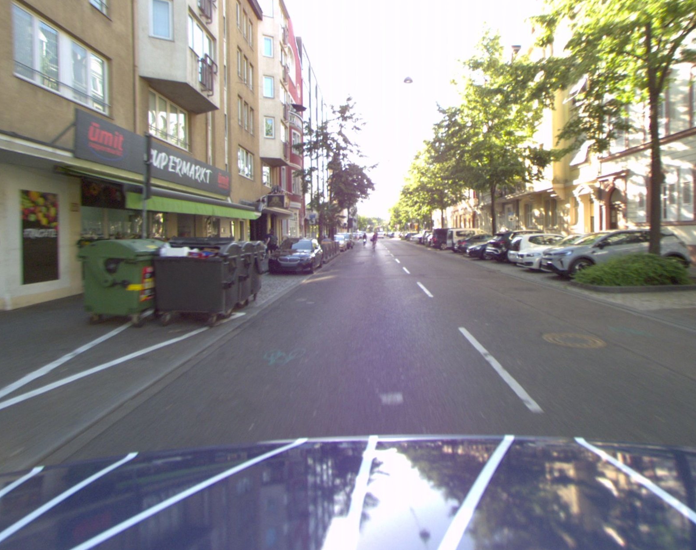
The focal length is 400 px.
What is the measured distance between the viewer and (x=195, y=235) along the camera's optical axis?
17.8 metres

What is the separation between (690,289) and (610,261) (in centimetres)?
211

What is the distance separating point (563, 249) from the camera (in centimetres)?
1292

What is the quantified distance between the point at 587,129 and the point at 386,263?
1224 cm

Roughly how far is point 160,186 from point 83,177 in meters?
2.56

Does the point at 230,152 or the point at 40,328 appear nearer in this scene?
the point at 40,328

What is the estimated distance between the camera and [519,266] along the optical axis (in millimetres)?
15608

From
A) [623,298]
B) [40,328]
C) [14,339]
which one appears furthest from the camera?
[623,298]

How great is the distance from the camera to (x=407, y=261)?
77.8 feet

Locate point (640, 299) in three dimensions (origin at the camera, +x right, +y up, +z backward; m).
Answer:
(7.23, -0.59, -9.51)

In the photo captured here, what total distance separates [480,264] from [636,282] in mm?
10747

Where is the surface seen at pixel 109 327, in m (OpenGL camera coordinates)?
(-4.26, -0.90, -7.68)

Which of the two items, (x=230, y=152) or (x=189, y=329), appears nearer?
(x=189, y=329)

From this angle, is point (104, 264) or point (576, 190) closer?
point (104, 264)

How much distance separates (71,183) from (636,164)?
21.7 m

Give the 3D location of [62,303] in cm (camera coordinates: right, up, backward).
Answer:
(-667, -60, -1006)

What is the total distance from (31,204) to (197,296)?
5117mm

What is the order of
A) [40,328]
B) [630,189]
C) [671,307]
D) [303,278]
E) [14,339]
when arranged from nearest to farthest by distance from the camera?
[14,339]
[40,328]
[671,307]
[303,278]
[630,189]

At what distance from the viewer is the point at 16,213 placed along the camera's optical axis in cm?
873

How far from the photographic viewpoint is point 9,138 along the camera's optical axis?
8.38m

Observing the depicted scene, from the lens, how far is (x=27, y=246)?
9010mm

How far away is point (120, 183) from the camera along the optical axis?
10.6 meters

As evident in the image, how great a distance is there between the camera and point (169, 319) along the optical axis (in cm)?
715
